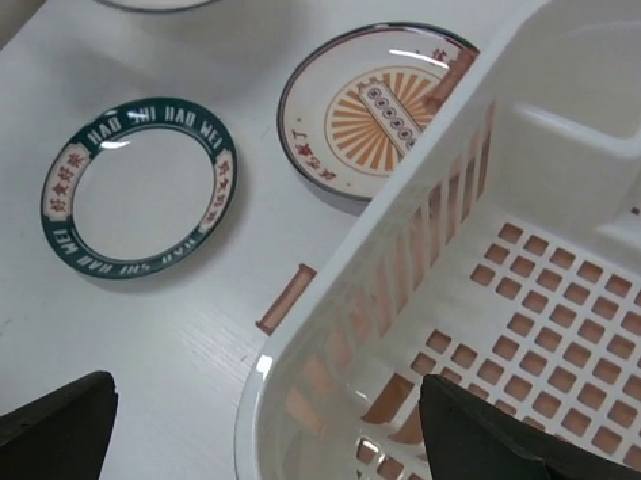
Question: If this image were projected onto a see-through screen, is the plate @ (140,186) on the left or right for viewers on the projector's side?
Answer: left

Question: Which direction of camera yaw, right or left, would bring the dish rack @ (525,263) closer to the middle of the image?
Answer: right

